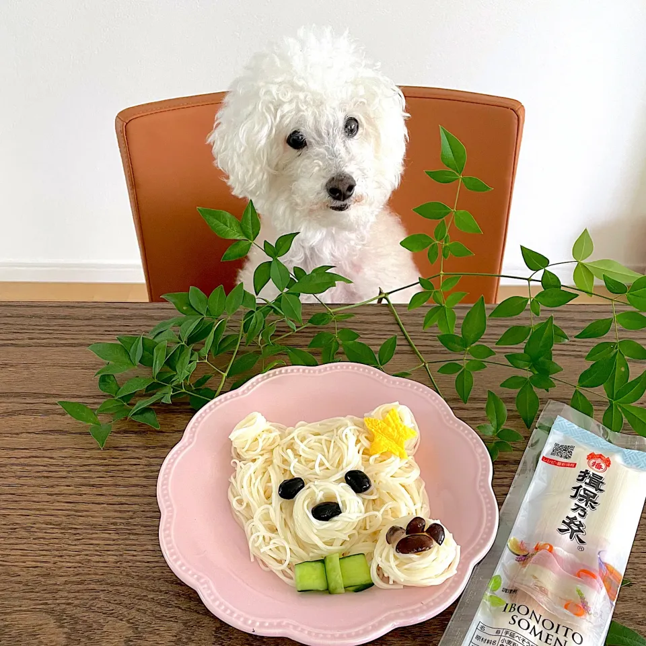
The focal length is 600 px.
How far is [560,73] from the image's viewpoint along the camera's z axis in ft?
5.67

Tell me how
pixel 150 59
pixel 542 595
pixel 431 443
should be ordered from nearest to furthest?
pixel 542 595 → pixel 431 443 → pixel 150 59

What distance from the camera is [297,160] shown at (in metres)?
1.04

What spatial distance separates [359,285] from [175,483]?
66cm

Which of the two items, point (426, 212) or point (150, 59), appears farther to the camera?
point (150, 59)

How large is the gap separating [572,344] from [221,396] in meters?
0.42

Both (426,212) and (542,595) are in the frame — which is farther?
(426,212)

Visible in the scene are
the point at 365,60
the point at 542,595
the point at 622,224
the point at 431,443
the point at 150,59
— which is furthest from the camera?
the point at 622,224

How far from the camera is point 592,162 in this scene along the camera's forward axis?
192cm

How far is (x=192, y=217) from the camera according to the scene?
1084 millimetres

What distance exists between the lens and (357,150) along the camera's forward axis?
1033mm

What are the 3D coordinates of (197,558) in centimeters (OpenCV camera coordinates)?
(-10, 19, 48)

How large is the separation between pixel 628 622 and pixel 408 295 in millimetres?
769

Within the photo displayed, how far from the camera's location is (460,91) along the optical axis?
1.05 meters

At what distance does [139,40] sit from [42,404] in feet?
4.37

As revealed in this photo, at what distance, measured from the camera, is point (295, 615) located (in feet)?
1.45

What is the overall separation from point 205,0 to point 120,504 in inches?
57.0

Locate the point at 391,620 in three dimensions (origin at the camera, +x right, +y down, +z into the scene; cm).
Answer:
(5, 21, 43)

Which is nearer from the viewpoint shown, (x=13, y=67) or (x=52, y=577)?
(x=52, y=577)

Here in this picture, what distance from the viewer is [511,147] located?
1049mm

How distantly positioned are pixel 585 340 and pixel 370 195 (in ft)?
1.43

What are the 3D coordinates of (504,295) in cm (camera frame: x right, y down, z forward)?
(64, -10, 212)

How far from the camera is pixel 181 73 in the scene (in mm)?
1711
